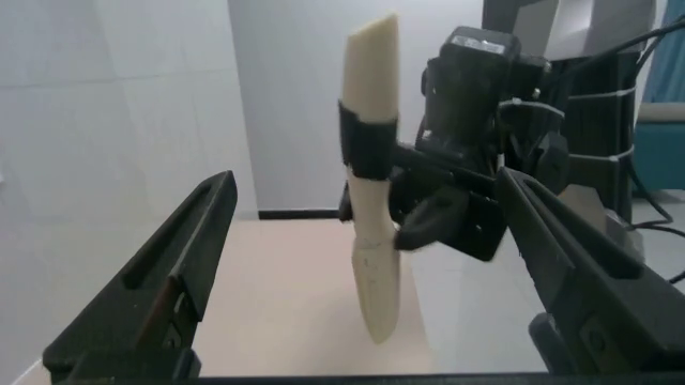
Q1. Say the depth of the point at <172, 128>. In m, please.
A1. 0.922 m

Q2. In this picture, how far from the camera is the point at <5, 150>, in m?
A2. 0.499 m

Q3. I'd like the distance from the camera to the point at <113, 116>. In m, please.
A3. 0.725 m

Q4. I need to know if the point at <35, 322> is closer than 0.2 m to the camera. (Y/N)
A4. N

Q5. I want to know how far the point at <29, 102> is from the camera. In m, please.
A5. 0.535 m

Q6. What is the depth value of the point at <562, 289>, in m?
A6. 0.088 m

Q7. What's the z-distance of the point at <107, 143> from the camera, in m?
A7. 0.704 m

